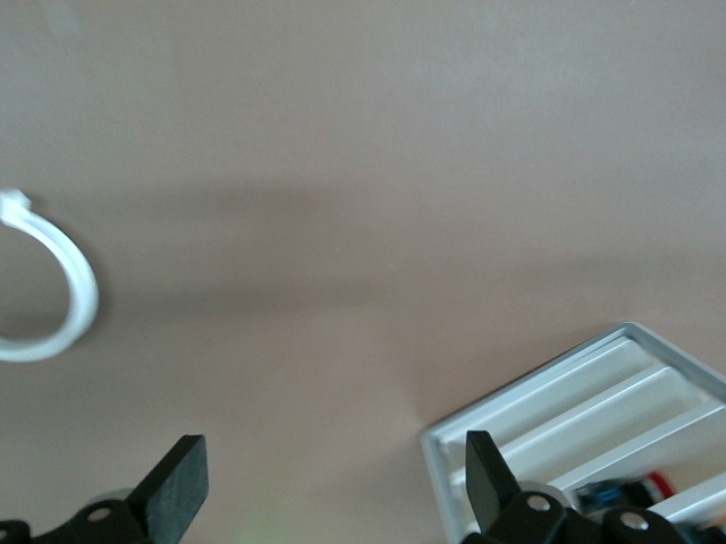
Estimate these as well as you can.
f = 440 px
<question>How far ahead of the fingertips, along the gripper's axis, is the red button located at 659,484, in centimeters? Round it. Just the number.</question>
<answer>20</answer>
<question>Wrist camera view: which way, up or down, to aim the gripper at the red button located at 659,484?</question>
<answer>down</answer>
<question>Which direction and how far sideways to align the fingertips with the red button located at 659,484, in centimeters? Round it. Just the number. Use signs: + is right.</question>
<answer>26</answer>
